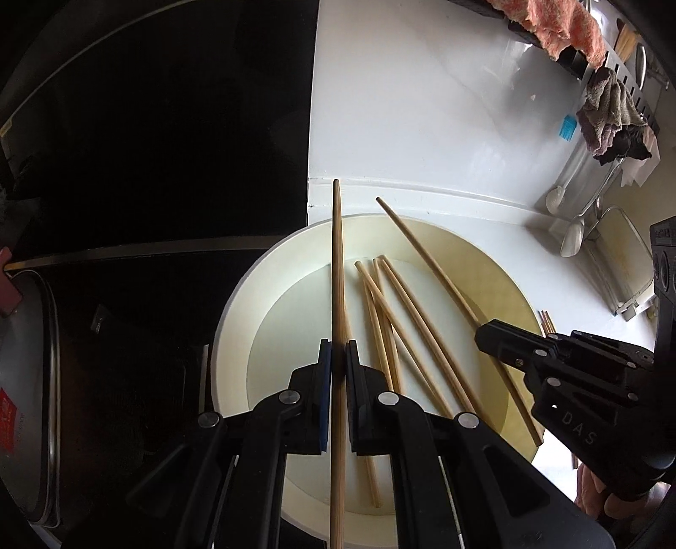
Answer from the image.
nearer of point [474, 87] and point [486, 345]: Point [486, 345].
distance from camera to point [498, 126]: 27 centimetres.
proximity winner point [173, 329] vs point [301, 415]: Point [301, 415].
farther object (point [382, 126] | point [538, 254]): Point [538, 254].
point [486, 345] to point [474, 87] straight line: 31 centimetres.
